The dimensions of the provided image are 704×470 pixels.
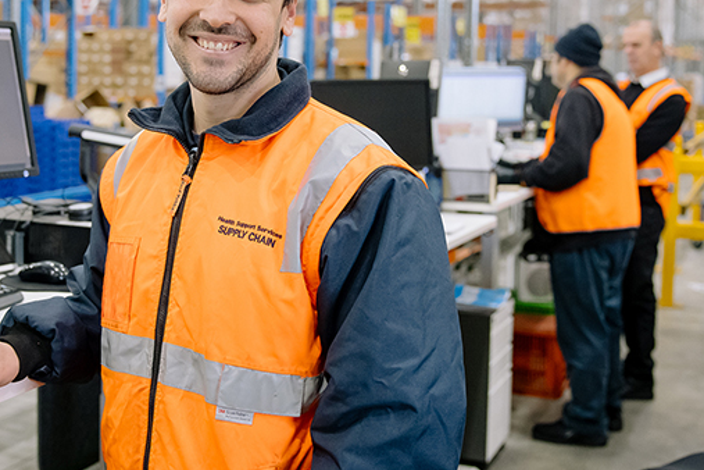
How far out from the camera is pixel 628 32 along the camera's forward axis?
5208mm

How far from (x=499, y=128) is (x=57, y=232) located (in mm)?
4051

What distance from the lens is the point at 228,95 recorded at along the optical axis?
1521mm

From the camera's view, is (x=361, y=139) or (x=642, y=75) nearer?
(x=361, y=139)

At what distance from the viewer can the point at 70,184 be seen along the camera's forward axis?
3272 millimetres

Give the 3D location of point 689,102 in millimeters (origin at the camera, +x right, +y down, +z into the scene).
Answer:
(1722, -683, 4939)

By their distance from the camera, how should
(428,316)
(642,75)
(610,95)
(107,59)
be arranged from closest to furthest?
(428,316)
(610,95)
(642,75)
(107,59)

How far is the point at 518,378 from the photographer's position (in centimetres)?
471

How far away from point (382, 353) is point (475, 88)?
4839mm

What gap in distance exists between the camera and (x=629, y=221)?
4.00 m

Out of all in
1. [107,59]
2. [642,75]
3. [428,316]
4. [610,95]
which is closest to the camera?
[428,316]

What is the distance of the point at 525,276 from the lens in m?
4.97

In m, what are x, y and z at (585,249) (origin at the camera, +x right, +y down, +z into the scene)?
(0.96, 0.06, 4.00)

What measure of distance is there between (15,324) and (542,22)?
14.1 m

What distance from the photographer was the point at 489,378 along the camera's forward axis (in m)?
3.61

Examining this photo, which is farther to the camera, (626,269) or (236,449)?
(626,269)

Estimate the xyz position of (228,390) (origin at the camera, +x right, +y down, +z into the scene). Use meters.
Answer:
(-0.18, 0.22, 1.38)

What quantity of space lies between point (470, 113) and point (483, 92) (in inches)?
6.5

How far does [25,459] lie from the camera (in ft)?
12.3

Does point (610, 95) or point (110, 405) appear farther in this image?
point (610, 95)

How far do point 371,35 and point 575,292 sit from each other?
276 inches

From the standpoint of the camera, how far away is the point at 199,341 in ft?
4.58

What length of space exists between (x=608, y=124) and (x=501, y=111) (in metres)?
2.02
